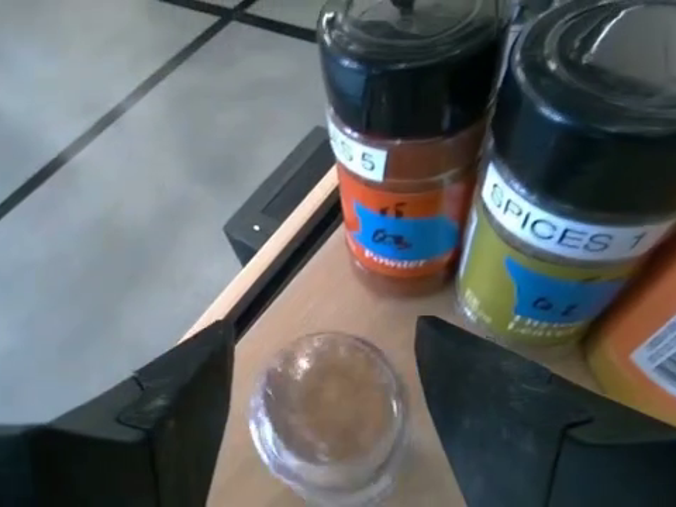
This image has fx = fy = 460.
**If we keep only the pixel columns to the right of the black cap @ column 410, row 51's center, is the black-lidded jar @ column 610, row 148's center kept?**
Yes

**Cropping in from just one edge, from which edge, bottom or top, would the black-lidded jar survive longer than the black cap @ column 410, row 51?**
Top

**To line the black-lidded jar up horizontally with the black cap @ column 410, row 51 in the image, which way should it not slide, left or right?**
Right

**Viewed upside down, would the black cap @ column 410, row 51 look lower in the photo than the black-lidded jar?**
Yes

